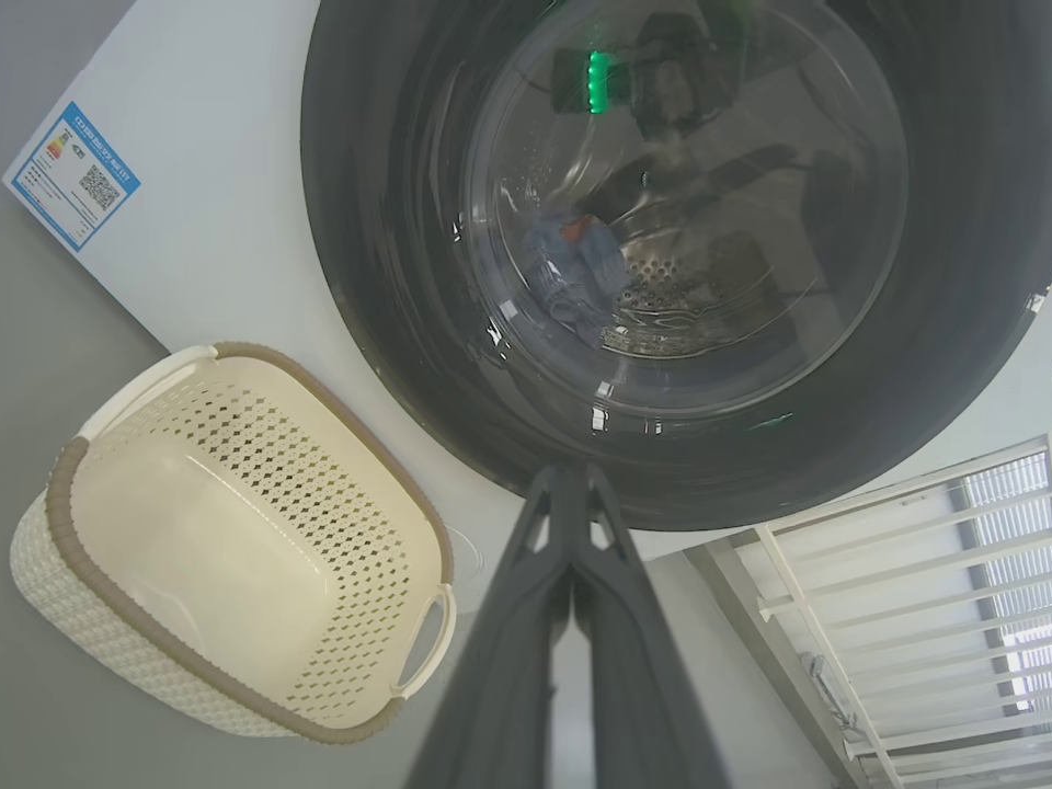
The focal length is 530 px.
Query: Measured horizontally, which side edge of the photo is a longer distance from the basket at x=231, y=560: right or left?
Result: right
Query: Which side of the frame, right or left, is free of the printed notice?
Result: right
